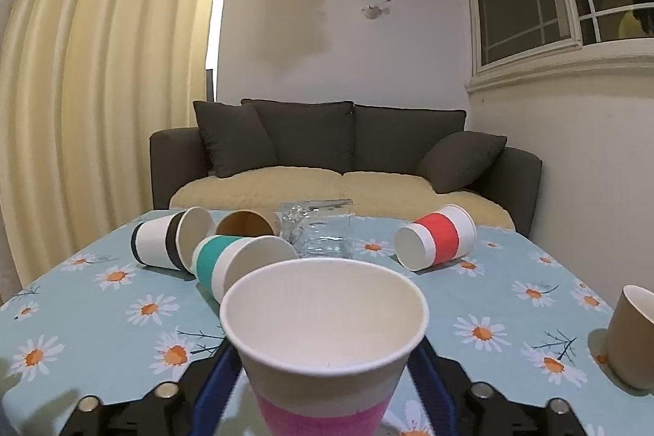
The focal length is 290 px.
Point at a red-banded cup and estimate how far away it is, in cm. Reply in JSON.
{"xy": [437, 242], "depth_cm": 31.2}
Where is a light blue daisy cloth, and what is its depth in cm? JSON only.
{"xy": [490, 287], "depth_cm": 30.0}
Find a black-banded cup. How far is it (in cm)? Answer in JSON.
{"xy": [167, 245], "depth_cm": 27.0}
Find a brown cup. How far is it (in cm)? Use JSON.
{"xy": [245, 226], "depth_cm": 30.7}
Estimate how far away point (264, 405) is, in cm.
9.9
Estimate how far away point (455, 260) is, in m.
0.367
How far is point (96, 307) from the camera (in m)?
0.228
